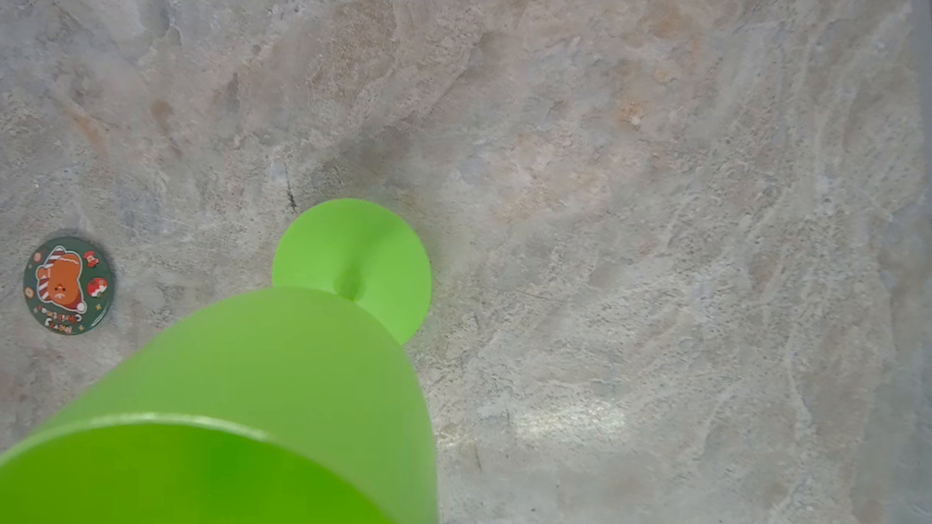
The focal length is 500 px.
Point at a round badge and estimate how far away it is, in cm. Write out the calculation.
Location: (67, 290)
Endpoints: (24, 281), (113, 289)
Size in the image = √((113 − 24)² + (289 − 281)²) = 89 px
Actual size ≈ 4.9 cm
Depth = focal length × actual size ÷ size in the image = 500 × 4.9 ÷ 89 = 27.5 cm
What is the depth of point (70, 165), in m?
0.270
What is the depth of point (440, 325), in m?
0.262
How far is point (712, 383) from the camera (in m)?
0.254
